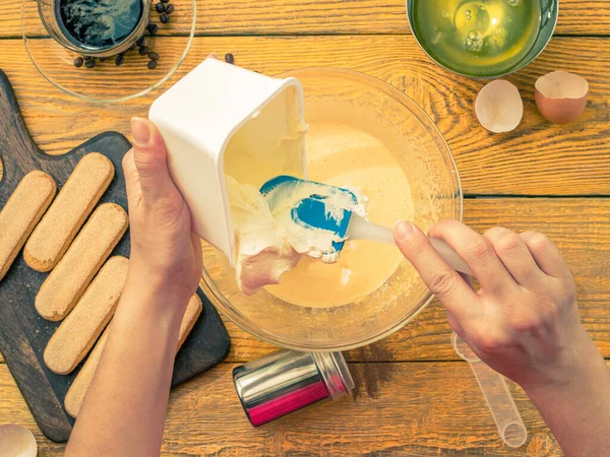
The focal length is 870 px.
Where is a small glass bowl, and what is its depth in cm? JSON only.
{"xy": [428, 208], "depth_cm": 69.0}
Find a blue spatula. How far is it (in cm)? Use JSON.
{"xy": [340, 214], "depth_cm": 60.6}
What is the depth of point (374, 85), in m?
0.682
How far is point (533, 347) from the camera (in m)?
0.581
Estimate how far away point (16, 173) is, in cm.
71.4
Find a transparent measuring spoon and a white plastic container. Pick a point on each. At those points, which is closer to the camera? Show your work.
Transparent measuring spoon: at (494, 396), depth ≈ 69.0 cm
White plastic container: at (233, 128), depth ≈ 51.4 cm
Depths: 51.4 < 69.0
Closer: white plastic container
